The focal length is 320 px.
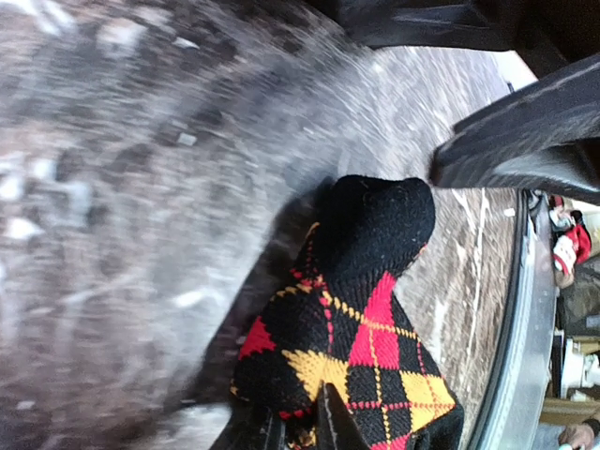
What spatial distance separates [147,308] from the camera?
0.252 feet

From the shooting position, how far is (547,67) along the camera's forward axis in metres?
0.080

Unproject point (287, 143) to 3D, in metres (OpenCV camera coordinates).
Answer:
(-0.002, -0.030, 0.114)

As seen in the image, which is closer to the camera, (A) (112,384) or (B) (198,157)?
(A) (112,384)

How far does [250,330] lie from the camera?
89 millimetres

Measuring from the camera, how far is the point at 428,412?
0.130m

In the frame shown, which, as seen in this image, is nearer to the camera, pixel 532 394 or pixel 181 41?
pixel 181 41

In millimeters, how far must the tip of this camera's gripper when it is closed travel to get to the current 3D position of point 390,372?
48

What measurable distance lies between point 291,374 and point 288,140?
0.260 ft

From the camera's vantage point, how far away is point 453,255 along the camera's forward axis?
19.3 centimetres

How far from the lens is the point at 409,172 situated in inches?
6.60

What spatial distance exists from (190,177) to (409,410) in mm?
131

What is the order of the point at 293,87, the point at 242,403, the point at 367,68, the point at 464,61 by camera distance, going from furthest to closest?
1. the point at 464,61
2. the point at 367,68
3. the point at 293,87
4. the point at 242,403

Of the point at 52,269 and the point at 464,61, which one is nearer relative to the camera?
the point at 52,269

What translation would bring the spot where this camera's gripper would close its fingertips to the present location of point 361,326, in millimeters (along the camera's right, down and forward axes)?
(22, -19, 14)

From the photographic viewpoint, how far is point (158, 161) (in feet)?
0.275

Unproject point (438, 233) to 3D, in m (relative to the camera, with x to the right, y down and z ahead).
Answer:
(0.088, 0.005, 0.181)

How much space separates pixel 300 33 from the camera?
128 mm

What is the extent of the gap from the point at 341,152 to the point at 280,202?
0.042 meters

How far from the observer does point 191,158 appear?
0.296ft

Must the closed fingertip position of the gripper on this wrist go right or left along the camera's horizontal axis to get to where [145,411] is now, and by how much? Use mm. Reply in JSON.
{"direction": "left", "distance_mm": 42}

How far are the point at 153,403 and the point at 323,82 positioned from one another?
0.448 ft

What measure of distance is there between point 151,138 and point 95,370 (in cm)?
6.4

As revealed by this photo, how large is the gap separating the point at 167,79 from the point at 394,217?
0.086m

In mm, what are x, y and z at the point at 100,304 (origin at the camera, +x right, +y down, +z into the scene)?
(-48, 20, 69)

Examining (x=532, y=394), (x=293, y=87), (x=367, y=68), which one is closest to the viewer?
(x=293, y=87)

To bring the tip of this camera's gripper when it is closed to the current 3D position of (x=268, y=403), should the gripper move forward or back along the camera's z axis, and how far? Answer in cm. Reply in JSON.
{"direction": "back", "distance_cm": 1.8}
